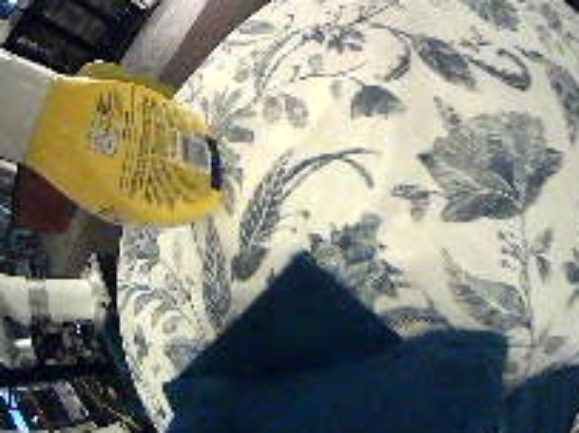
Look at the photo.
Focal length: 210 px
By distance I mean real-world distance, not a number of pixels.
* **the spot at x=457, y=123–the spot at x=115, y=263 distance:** 0.634 meters.
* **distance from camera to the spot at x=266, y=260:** 0.161 meters.
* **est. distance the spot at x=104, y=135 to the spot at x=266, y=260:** 0.134 meters.
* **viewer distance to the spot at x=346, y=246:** 0.141 meters.
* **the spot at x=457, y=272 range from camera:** 0.114 meters.
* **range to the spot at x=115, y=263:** 0.415 meters.
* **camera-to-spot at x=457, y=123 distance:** 0.118 meters.
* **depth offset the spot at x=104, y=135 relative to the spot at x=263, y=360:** -0.067 meters.
